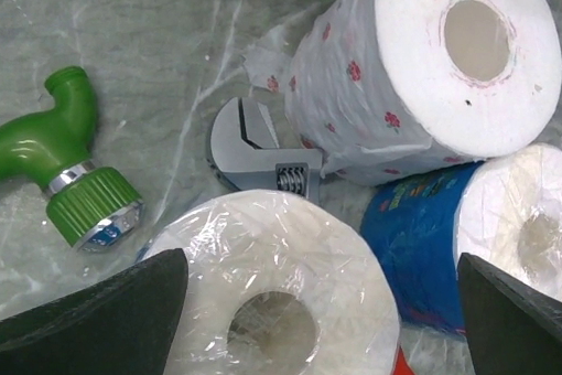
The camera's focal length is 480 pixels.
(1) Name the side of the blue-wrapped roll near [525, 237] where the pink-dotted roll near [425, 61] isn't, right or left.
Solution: right
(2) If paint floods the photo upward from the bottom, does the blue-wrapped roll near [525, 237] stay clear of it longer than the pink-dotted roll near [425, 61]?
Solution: no
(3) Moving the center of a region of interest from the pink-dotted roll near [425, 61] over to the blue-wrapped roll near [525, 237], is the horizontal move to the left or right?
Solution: right
